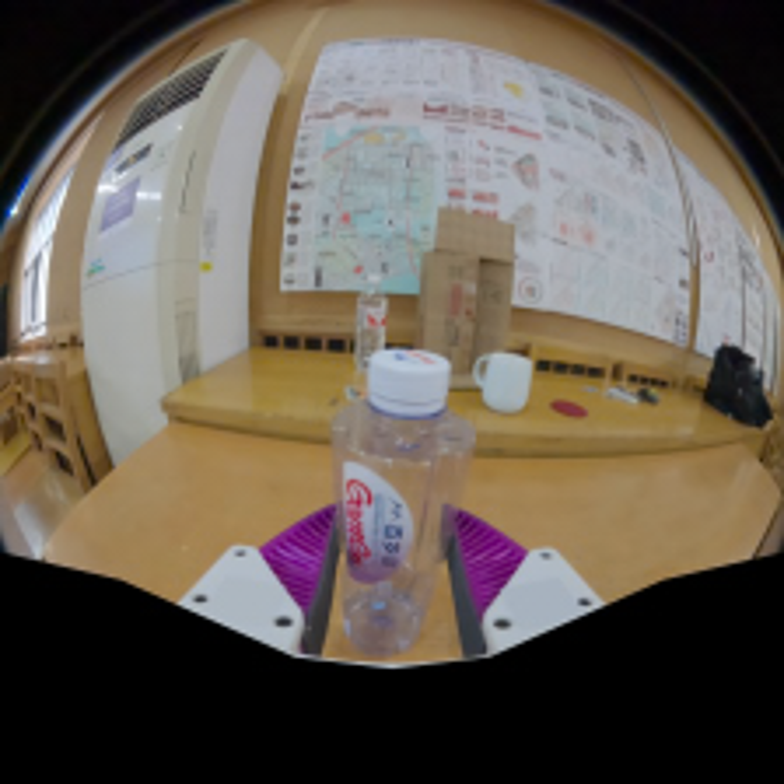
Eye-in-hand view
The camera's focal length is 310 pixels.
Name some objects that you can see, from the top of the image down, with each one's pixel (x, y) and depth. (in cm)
- cardboard box: [467, 278], 66.1 cm
- wooden chair: [544, 358], 91.1 cm
- white mug: [505, 379], 52.5 cm
- red round coaster: [565, 407], 59.0 cm

